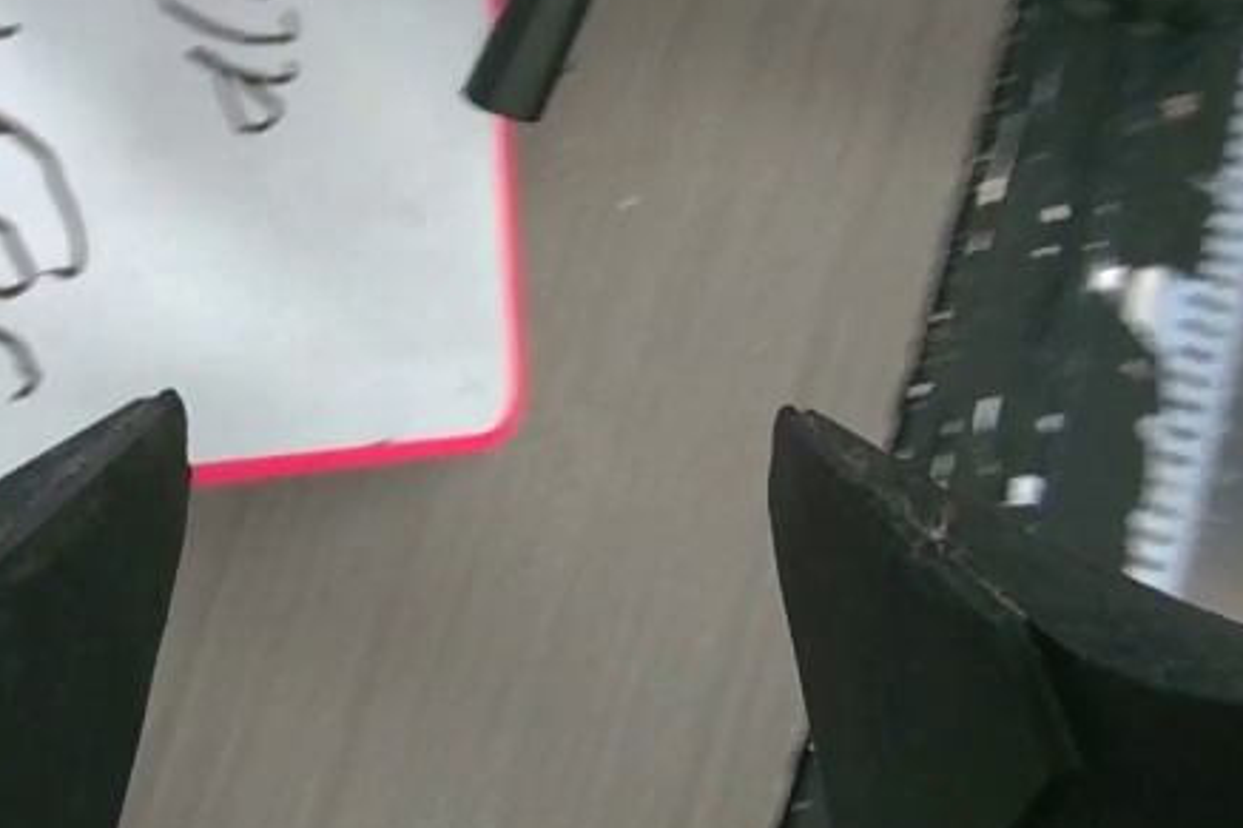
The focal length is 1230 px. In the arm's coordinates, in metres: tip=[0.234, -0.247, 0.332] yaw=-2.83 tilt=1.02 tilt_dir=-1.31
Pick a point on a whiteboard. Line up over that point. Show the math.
Whiteboard: at (12, 146)
Spot straight below the gripper: (423, 448)
Offset right in the picture ≈ -0.100 m
Offset up in the picture ≈ 0.070 m
Picture right, in the arm's axes = (cos(yaw), sin(yaw)) = (cos(-2.83), sin(-2.83)) = (-0.952, -0.307)
Picture up, in the arm's axes = (-sin(yaw), cos(yaw)) = (0.307, -0.952)
Move = offset right × picture right + offset up × picture up = -0.100 × (-0.952, -0.307) + 0.070 × (0.307, -0.952) = (0.117, -0.036) m
New position = tip + move = (0.234, -0.247) + (0.117, -0.036) = (0.351, -0.283) m
Distance to move = √(0.117² + (-0.036)²) = 0.122 m
Already lined up (within 0.02 m)? 0.122 ≥ 0.02, so no
